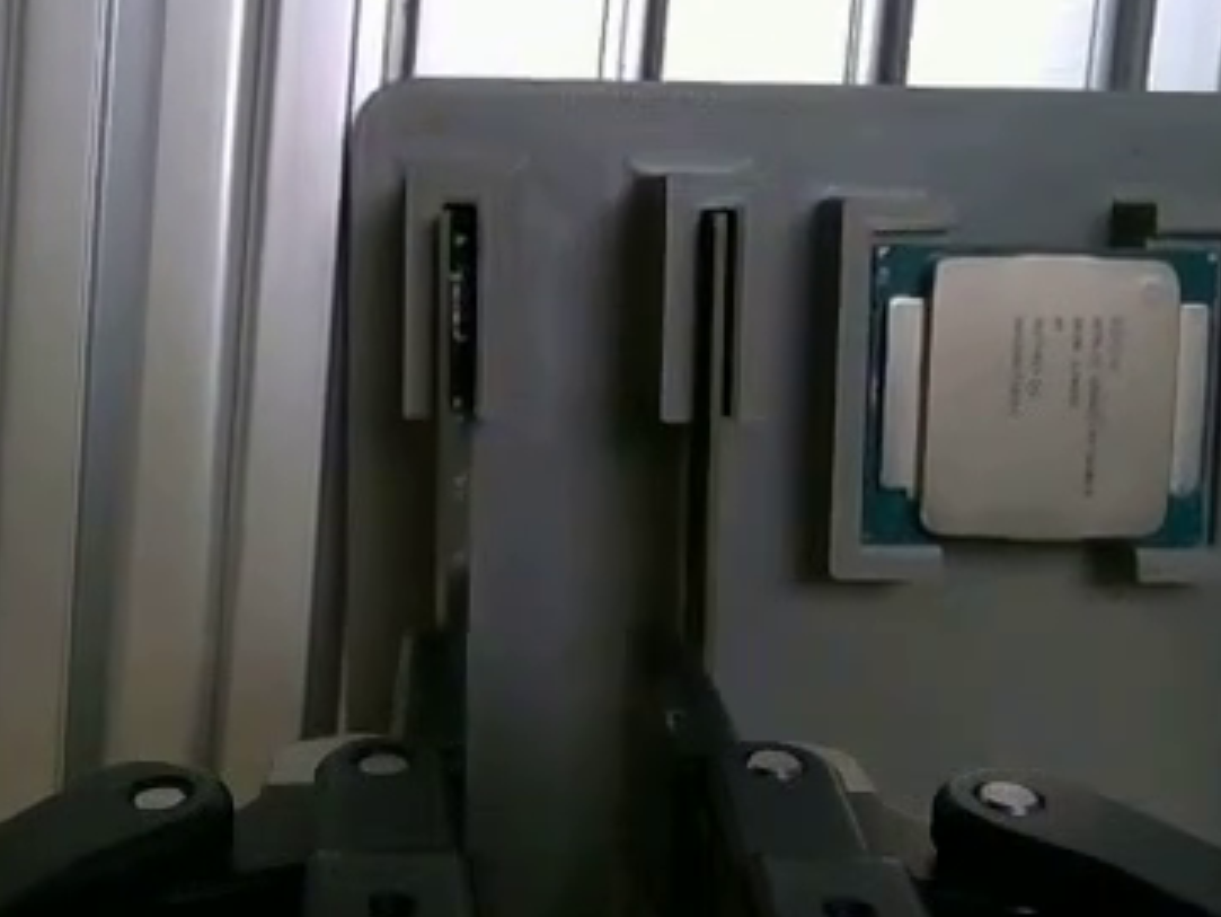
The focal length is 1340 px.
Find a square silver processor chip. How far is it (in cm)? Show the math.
Position in the image: (1053, 350)
Edges: (1044, 538), (1057, 257)
Apparent size = sqrt((1057 - 1044)**2 + (538 - 257)**2) = 281 px
Real size ~ 4.2 cm
Distance from the camera = focal length * real size / apparent size = 1340 * 4.2 / 281 = 20.0 cm
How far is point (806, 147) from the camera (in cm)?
20.8
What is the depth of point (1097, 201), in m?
0.209
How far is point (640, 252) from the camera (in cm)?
20.7
